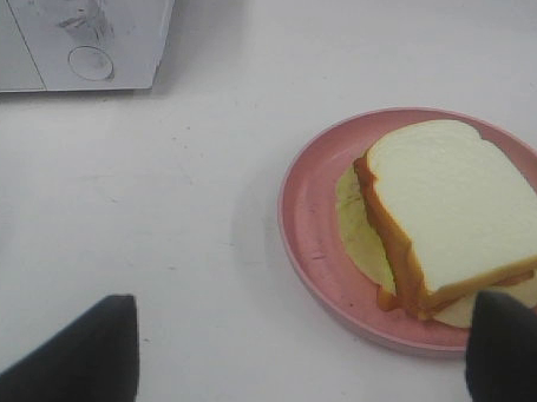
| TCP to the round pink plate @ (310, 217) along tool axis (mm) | 302 |
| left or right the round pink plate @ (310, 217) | right |
